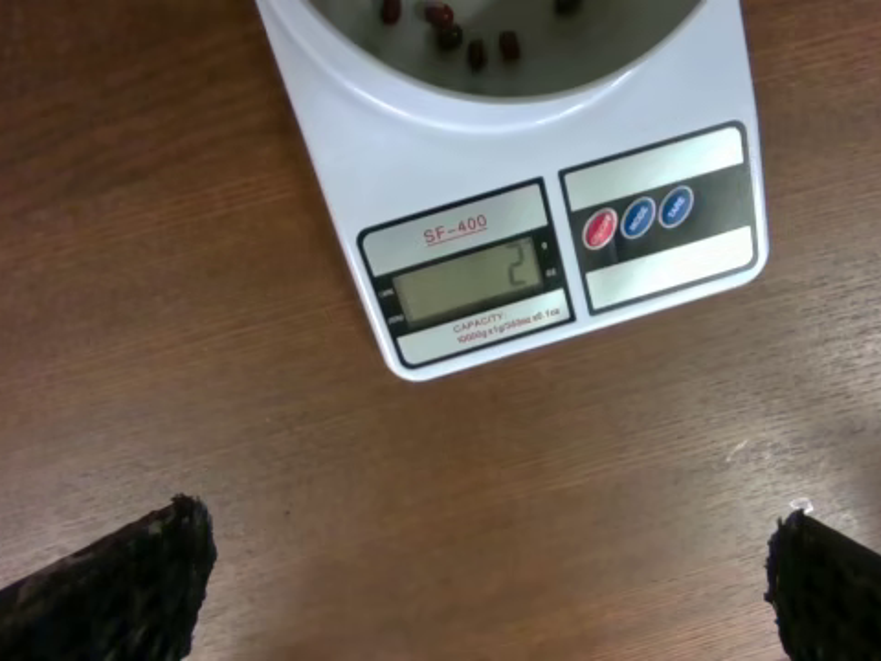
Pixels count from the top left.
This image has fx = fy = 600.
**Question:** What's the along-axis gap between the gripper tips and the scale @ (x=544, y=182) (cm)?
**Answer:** 13.9 cm

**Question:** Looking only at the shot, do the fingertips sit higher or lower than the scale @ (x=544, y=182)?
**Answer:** Lower

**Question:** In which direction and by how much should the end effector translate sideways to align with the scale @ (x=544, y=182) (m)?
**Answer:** Right: 0.015 m

